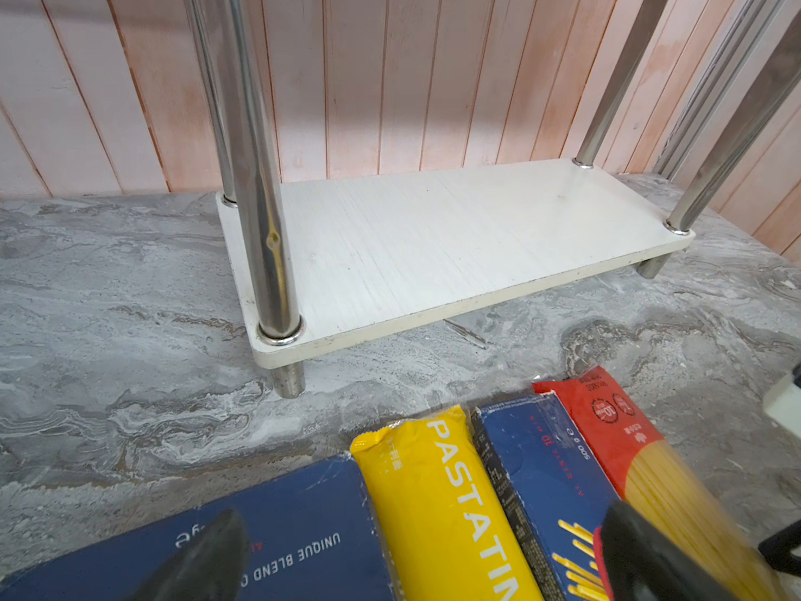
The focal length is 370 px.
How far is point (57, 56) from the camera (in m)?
0.361
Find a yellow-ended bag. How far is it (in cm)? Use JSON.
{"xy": [467, 581], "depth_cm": 19.7}
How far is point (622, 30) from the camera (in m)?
0.567
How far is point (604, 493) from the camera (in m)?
0.232
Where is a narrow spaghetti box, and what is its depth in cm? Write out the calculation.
Pixel: (554, 490)
Edge pixels: (515, 533), (613, 489)
Size in pixels = sqrt((613 - 515)^2 + (533 - 489)^2) = 107 px
True size ≈ 7.0 cm
Depth = focal length * true size / size in pixels = 370 * 7.0 / 107 = 24.2 cm
